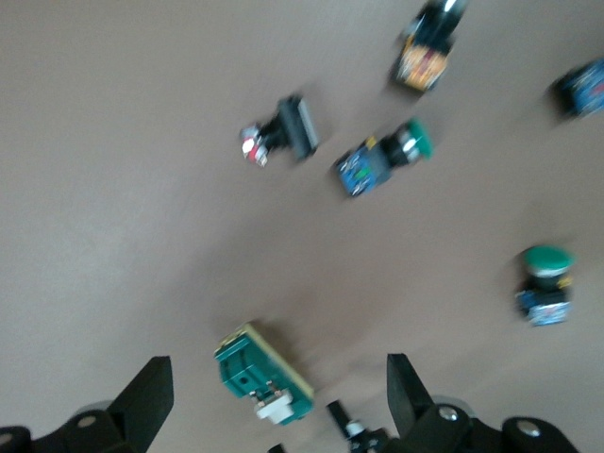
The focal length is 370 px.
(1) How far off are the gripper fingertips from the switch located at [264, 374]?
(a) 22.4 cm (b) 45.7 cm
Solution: (a) 22.4 cm
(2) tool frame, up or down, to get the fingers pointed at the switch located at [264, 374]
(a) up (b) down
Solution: (b) down
